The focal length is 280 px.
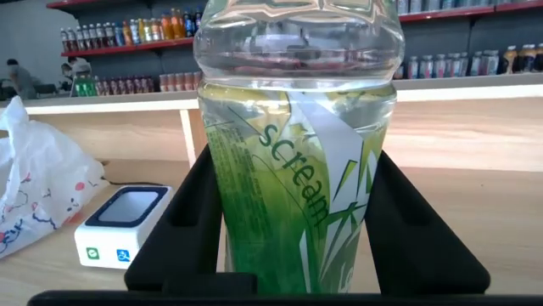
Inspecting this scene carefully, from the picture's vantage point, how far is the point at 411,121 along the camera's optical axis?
20.48 inches

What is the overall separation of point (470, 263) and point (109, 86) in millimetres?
2736

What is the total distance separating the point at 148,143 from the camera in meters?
0.713

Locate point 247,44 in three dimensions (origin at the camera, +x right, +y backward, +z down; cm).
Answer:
(-0.6, -7.6, -3.0)

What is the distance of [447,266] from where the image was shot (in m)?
0.064

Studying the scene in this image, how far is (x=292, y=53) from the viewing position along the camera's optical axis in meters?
0.074

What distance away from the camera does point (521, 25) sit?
1632 mm

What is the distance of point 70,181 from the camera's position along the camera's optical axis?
0.499 meters

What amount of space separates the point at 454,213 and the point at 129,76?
8.502 ft

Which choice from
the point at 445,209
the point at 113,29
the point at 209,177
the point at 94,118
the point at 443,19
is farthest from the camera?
the point at 113,29

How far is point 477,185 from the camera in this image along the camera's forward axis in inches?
19.94

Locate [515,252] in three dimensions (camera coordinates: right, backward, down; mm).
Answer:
(318, -355, 130)

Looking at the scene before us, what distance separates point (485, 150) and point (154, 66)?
2.396m

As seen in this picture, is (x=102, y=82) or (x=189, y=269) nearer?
(x=189, y=269)

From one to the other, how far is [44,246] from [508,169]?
816 millimetres

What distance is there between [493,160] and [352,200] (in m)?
0.579

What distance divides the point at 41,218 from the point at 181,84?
78.36 inches

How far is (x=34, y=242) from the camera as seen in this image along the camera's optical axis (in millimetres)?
439

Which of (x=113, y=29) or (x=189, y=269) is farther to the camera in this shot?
(x=113, y=29)

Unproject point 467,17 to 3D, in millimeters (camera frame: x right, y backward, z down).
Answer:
(1208, -1668, -828)

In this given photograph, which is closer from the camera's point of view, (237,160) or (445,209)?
(237,160)

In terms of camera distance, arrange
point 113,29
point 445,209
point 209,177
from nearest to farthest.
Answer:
point 209,177, point 445,209, point 113,29

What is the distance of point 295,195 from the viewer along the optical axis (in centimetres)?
8.1
